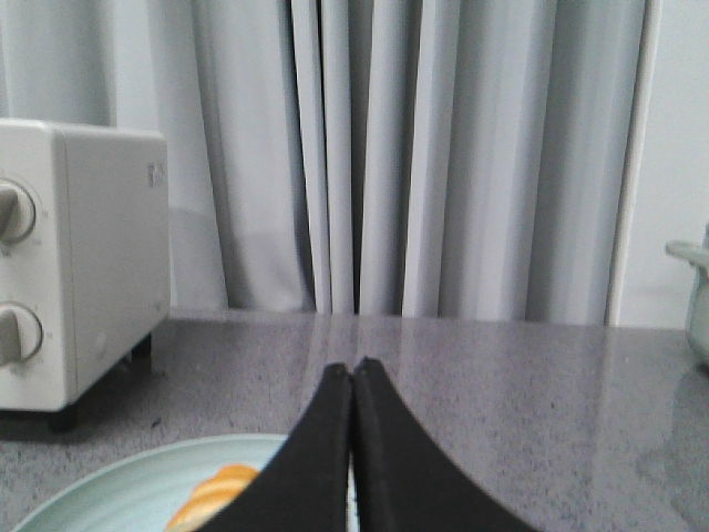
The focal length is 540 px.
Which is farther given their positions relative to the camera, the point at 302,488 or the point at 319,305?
the point at 319,305

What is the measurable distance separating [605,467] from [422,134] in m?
0.427

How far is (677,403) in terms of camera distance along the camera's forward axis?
1.538ft

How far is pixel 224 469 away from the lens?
0.291m

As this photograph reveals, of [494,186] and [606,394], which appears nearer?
[606,394]

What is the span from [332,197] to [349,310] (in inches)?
5.87

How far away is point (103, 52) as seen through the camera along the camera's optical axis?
671 mm

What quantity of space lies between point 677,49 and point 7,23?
772mm

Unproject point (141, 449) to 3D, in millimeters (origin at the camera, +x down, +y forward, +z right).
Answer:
(129, 360, -143)

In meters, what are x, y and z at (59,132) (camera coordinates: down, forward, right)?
(-0.073, 0.330, -0.181)

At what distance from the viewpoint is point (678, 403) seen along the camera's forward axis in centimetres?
46.9

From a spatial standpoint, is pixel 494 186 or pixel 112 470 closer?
pixel 112 470

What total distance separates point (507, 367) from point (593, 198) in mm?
271

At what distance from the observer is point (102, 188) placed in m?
0.384

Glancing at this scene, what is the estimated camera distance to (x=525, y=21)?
2.148 ft

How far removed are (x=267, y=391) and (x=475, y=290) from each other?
1.186 feet

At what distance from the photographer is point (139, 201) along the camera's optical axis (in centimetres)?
44.8

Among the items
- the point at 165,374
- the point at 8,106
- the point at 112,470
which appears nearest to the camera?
the point at 112,470

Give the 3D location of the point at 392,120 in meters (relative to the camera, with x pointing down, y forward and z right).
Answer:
(-0.167, 0.678, 0.042)

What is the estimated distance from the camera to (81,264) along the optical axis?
35.8 cm

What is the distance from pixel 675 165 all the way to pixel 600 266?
0.484 ft

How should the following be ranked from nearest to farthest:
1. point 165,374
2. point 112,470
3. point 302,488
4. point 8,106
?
1. point 302,488
2. point 112,470
3. point 165,374
4. point 8,106

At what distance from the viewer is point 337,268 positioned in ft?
2.260
